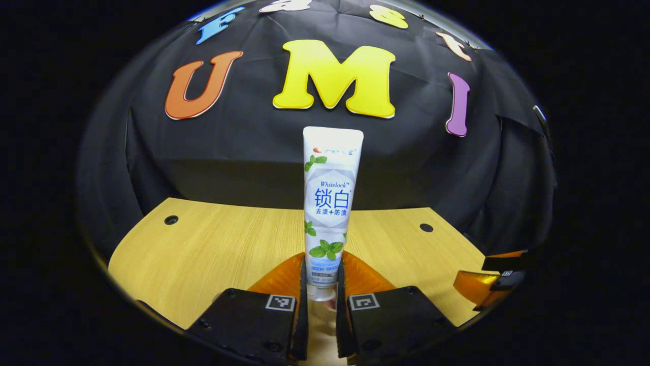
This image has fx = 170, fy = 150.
Euclidean the white toothpaste tube located at column 330, row 203–the wooden desktop located at column 218, row 249	36 centimeters.
nearest pick (the white toothpaste tube located at column 330, row 203, the spot at pixel column 363, row 91)	The white toothpaste tube located at column 330, row 203.
more distant: the spot at pixel column 438, row 86 or the wooden desktop located at column 218, row 249	The spot at pixel column 438, row 86.
the spot at pixel column 345, row 301 compared to the spot at pixel column 418, row 261, nearer	The spot at pixel column 345, row 301.
deeper object, the spot at pixel column 406, row 179 vs the spot at pixel column 263, row 250	The spot at pixel column 406, row 179.
sensor-to-spot at pixel column 245, row 255 distance	30 centimeters.
Distance (the spot at pixel column 245, row 255, the spot at pixel column 263, row 250)	5 centimeters.
